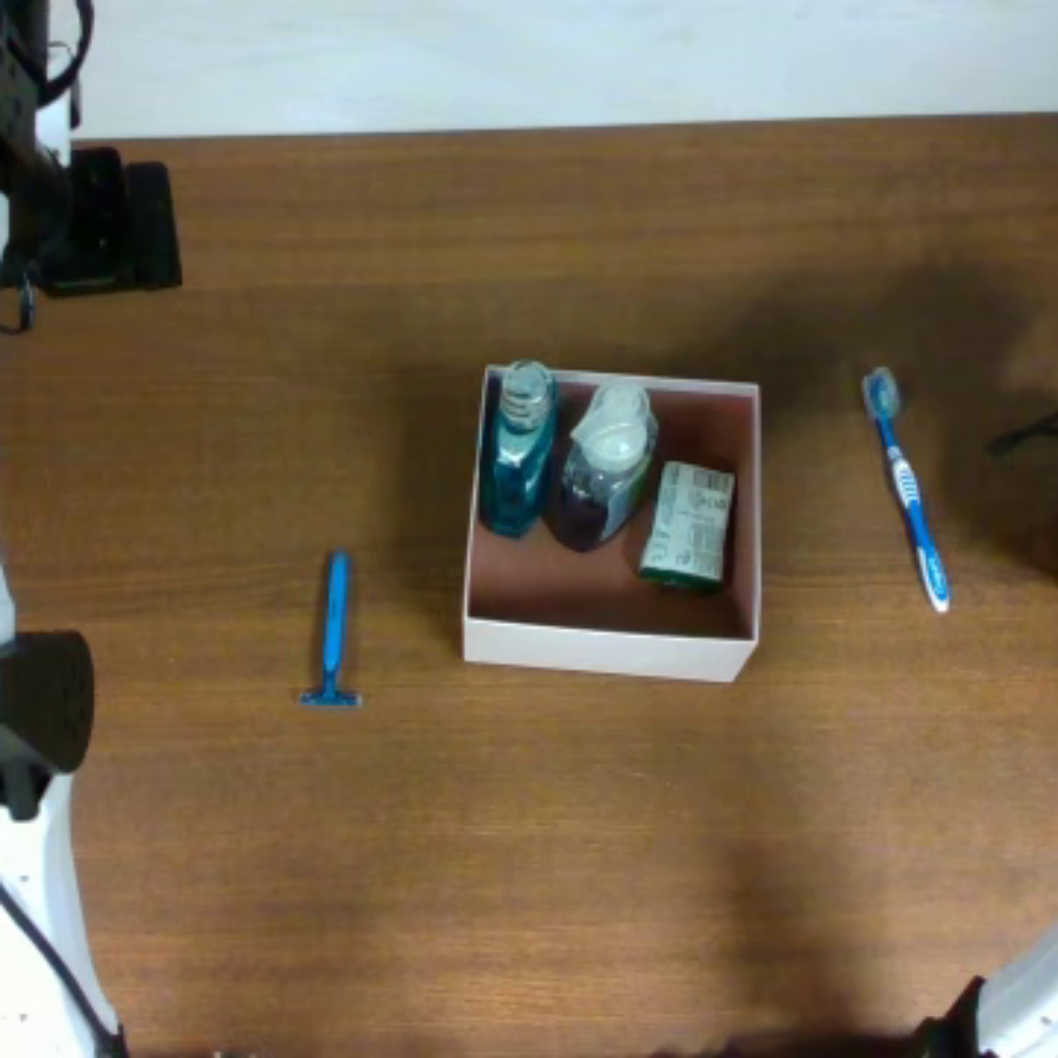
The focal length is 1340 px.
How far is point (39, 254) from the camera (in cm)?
63.7
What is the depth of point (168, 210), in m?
0.689
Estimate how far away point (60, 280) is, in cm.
66.1
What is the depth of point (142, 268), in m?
0.685
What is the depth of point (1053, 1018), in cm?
64.8
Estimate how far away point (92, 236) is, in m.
0.664
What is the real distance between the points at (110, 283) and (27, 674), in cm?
23.8
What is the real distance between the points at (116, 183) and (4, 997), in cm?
39.5
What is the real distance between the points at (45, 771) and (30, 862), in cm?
5.8
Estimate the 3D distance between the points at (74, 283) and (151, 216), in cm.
5.5
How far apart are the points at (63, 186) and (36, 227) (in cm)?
2.7
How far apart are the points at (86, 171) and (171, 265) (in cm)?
6.1
